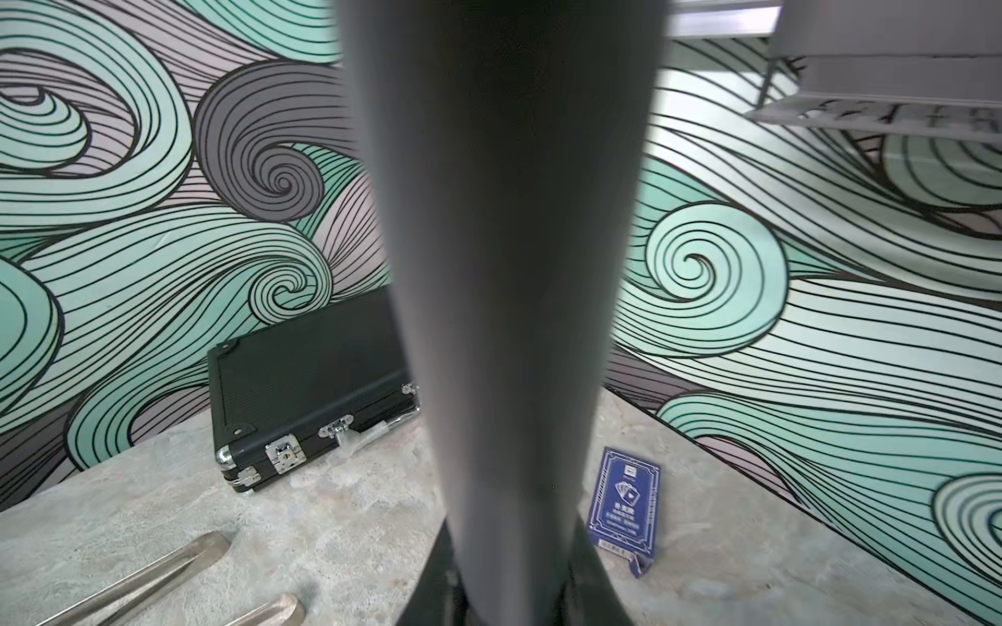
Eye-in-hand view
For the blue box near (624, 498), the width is 6 cm.
